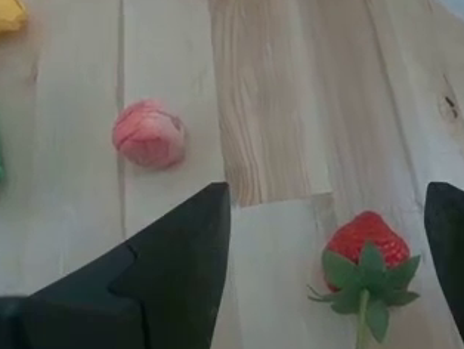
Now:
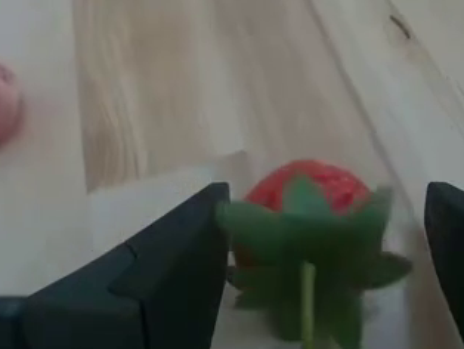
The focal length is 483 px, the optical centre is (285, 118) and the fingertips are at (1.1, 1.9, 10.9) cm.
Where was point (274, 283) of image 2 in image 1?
[349, 301]
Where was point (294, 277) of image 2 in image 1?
[357, 298]
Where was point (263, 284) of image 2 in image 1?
[343, 301]
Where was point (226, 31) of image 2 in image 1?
[323, 93]
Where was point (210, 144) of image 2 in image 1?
[308, 184]
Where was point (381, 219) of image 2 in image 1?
[411, 274]
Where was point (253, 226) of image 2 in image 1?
[337, 268]
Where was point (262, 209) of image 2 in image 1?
[344, 258]
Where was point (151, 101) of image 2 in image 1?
[270, 145]
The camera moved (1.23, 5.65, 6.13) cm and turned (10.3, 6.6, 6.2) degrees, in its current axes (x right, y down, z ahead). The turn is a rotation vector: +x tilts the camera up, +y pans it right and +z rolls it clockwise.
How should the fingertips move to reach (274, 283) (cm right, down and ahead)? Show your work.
Match in image 1: (349, 301)
Lens distortion: small
With the camera's turn undone = (349, 301) rotated by (-10.3, -6.6, -6.2) degrees = (322, 400)
Parallax in y = 400 - 283 = 117 px
Pixels from centre = 400 - 118 = 282 px
Depth = (focal length * move down - pixels from centre * move ahead) / parallax = (483 * 5.65 - 282 * 6.13) / 117 = (2728.95 - 1728.66) / 117 = 1000.29 / 117 = 8.5 cm
Right of the camera = (x - centre x) * depth / focal length = (274 - 285) * 8.5 / 483 = -0.2 cm
Down from the camera = (y - centre y) * depth / focal length = (283 - 118) * 8.5 / 483 = 2.9 cm
From the fingertips = (right, down, depth) - fingertips = (-0.2, 2.9, 8.5) - (1.1, 1.9, 10.9) = (-1.3, 1.0, -2.4) cm
Between the fingers? maybe
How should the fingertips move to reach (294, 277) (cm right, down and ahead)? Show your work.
Match in image 1: (357, 298)
Lens distortion: small
With the camera's turn undone = (357, 298) rotated by (-10.3, -6.6, -6.2) degrees = (330, 395)
Parallax in y = 395 - 277 = 118 px
Pixels from centre = 395 - 118 = 277 px
Depth = (focal length * move down - pixels from centre * move ahead) / parallax = (483 * 5.65 - 277 * 6.13) / 118 = (2728.95 - 1698.01) / 118 = 1030.94 / 118 = 8.7 cm
Right of the camera = (x - centre x) * depth / focal length = (294 - 285) * 8.7 / 483 = 0.2 cm
Down from the camera = (y - centre y) * depth / focal length = (277 - 118) * 8.7 / 483 = 2.9 cm
From the fingertips = (right, down, depth) - fingertips = (0.2, 2.9, 8.7) - (1.1, 1.9, 10.9) = (-0.9, 1.0, -2.2) cm
Between the fingers? yes
